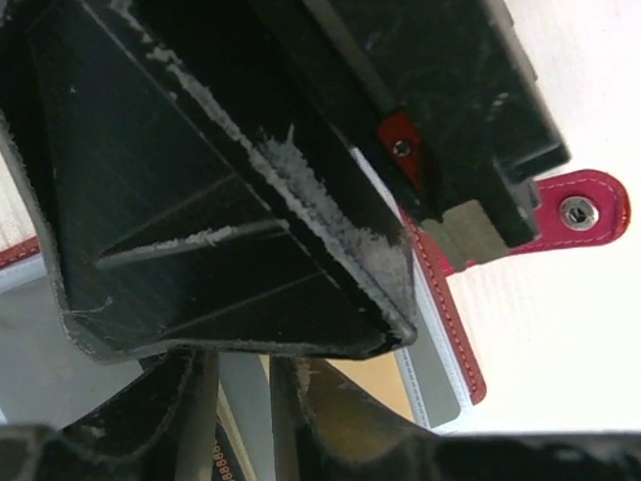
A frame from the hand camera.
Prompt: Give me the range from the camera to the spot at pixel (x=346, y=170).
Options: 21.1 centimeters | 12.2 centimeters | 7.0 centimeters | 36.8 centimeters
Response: 7.0 centimeters

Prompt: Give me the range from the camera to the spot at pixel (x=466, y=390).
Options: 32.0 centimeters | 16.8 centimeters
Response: 16.8 centimeters

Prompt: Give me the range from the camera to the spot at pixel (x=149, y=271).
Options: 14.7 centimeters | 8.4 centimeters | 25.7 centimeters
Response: 8.4 centimeters

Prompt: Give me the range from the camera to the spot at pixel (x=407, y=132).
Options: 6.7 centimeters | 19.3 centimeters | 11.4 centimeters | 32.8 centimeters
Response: 6.7 centimeters

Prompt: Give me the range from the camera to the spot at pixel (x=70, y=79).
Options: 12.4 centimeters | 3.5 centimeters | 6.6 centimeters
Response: 6.6 centimeters

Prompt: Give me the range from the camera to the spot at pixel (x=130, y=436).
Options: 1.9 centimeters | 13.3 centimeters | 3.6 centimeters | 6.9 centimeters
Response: 6.9 centimeters

